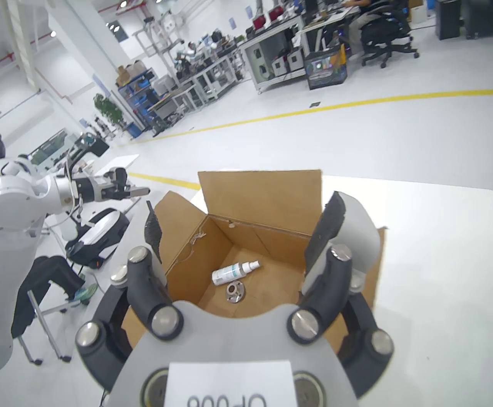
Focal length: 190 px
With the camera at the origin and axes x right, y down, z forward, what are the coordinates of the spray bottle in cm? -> (-1.8, 19.8, 49.4)
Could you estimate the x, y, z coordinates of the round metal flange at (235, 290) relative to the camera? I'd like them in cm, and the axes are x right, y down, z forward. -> (-0.3, 23.2, 47.1)
